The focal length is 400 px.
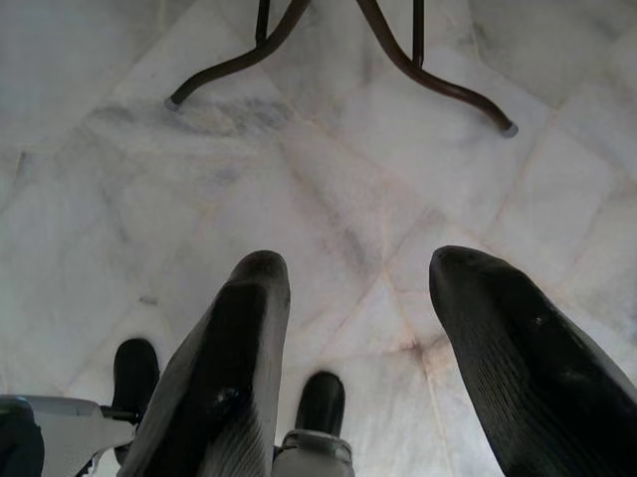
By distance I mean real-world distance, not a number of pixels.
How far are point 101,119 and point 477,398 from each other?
0.860 m

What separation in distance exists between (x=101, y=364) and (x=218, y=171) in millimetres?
377

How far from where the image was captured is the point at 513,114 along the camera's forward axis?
0.731m

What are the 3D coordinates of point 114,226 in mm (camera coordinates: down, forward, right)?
(-19, 706, -358)

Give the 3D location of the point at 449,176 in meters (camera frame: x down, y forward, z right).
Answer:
(-0.106, 0.705, 0.230)

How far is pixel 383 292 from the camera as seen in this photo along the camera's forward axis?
26.26 inches

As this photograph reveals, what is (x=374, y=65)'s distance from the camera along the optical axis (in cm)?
75.5

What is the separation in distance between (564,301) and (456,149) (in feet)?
1.024

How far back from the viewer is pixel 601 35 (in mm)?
813

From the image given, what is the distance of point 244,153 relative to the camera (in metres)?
0.726

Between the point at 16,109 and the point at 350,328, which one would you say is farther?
the point at 16,109

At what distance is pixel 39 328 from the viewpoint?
674 mm

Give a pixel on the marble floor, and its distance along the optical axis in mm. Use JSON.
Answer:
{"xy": [328, 179], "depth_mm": 710}

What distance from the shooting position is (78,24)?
2.823ft

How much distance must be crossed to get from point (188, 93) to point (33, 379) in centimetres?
54.2

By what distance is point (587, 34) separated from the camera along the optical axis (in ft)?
2.663

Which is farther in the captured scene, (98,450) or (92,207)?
(92,207)

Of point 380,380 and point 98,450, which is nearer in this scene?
point 98,450
